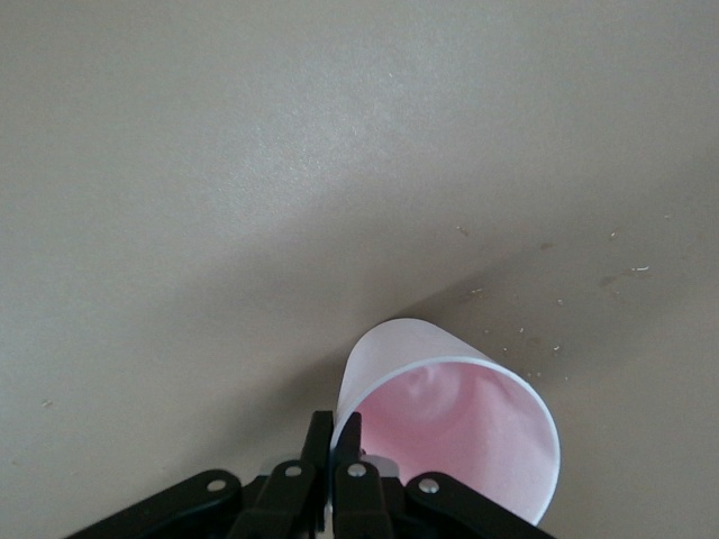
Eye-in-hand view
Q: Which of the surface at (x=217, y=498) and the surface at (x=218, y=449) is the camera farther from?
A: the surface at (x=218, y=449)
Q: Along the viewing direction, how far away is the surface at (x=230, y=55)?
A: 19.3 cm
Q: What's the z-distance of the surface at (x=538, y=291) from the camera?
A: 21.5 cm
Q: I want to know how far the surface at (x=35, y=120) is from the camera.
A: 19.4 cm
